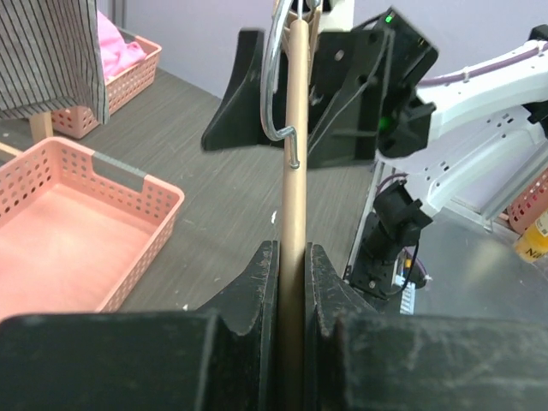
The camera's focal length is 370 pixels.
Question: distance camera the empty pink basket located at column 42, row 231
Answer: Around 514mm.

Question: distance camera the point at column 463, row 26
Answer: Around 677mm.

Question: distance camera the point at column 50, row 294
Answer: Around 460mm.

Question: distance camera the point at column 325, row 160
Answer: Around 251mm.

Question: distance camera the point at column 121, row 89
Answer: Around 719mm.

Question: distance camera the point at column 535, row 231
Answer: Around 762mm.

